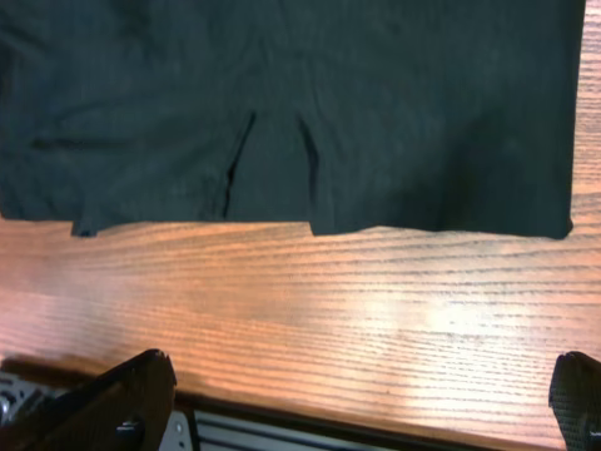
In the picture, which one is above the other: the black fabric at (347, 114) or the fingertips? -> The black fabric at (347, 114).
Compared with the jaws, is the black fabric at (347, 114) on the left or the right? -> Left.
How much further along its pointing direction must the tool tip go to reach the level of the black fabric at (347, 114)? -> 7.5 in.
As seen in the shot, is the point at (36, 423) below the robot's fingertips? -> Yes.
